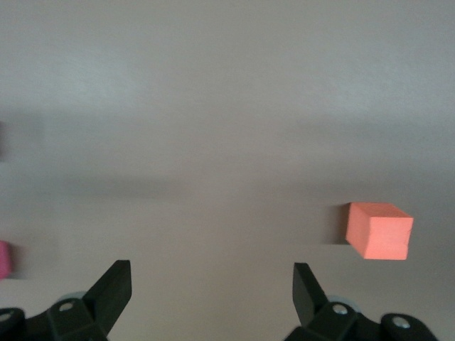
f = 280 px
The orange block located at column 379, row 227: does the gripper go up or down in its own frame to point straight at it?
down
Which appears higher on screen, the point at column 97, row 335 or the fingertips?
the fingertips
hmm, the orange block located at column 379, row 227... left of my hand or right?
right
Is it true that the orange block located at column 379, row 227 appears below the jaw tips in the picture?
no
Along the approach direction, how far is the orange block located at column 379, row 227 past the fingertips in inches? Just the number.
7.9
